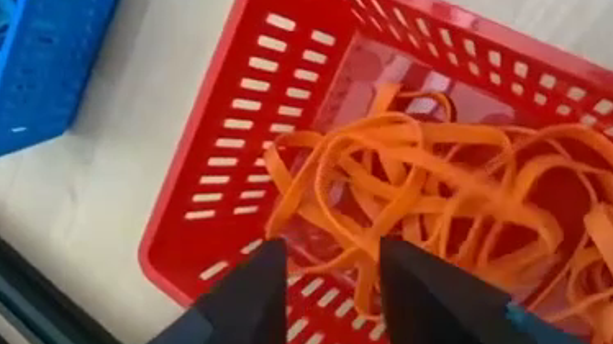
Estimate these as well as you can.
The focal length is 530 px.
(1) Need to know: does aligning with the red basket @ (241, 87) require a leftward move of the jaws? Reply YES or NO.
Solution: YES.
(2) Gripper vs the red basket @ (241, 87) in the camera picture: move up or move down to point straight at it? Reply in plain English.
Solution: Should be up.
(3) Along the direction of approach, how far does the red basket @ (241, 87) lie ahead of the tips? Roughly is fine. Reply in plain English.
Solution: The red basket @ (241, 87) is 71 millimeters ahead.
